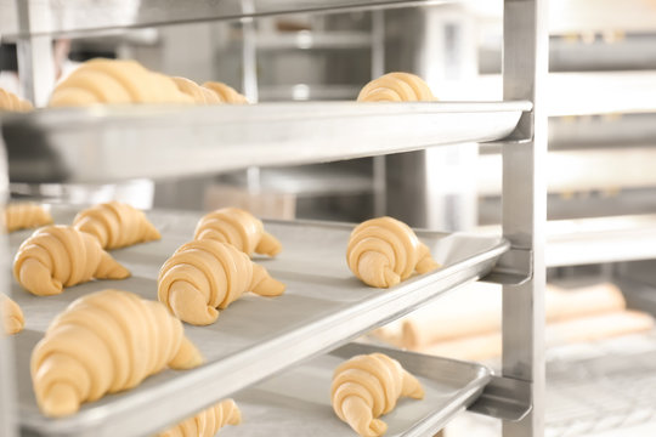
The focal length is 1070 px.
Q1. what is distance of the raw croissant dough at (106, 350) to the camera
Reply in plain English.
A1. The distance between the lens and the raw croissant dough at (106, 350) is 70.1 centimetres.

Q2. In this image, is the raw croissant dough at (106, 350) narrower than 10 centimetres?
A2. Yes.

